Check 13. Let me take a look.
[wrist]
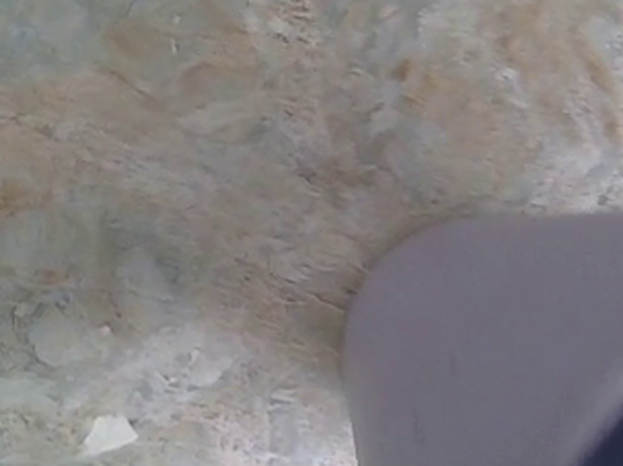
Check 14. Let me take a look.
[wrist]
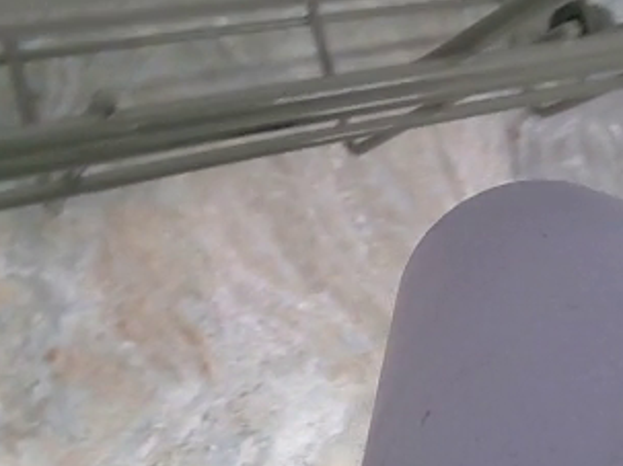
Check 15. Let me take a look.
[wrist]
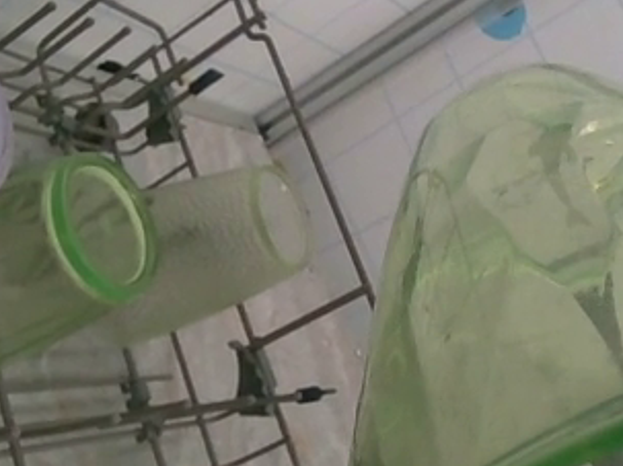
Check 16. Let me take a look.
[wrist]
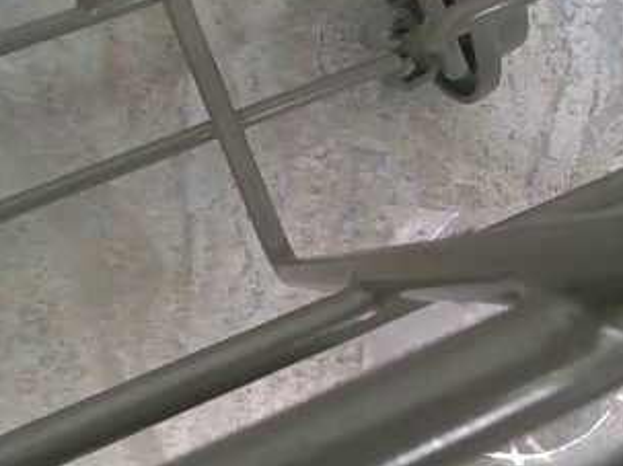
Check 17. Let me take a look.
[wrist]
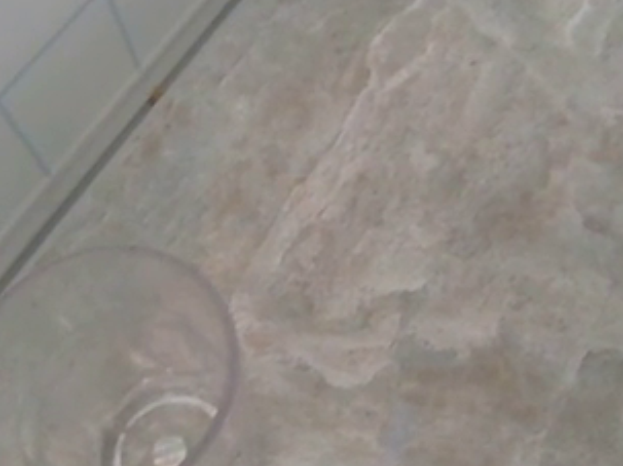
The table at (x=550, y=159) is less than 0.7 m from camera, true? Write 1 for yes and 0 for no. 1
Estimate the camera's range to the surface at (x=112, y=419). about 0.32 m
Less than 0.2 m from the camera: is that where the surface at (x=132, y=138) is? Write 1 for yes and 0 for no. 0
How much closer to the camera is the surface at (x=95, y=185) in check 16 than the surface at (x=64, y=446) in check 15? 0.26 m
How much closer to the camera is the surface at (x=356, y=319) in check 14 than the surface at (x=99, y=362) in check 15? 0.15 m
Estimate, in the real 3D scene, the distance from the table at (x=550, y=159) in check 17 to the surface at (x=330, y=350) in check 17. about 0.13 m
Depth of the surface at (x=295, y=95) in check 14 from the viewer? about 0.16 m
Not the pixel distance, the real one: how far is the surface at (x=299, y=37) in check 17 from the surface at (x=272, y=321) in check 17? about 0.16 m
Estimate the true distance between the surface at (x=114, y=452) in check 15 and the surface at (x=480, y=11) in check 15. about 0.57 m
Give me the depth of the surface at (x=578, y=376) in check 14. about 0.07 m
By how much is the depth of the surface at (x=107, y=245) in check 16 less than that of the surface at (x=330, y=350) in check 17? 0.16 m
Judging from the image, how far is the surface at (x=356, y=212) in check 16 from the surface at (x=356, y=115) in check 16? about 0.02 m
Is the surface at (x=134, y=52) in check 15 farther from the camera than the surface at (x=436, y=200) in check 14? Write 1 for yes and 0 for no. 1
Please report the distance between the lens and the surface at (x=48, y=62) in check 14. about 0.30 m
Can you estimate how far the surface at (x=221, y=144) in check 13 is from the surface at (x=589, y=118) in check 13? about 0.09 m
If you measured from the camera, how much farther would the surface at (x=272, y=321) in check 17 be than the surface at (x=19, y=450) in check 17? about 0.06 m
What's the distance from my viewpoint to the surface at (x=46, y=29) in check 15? about 0.59 m
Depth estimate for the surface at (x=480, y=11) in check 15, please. about 0.81 m
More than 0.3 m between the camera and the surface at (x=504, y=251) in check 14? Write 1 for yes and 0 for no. 0
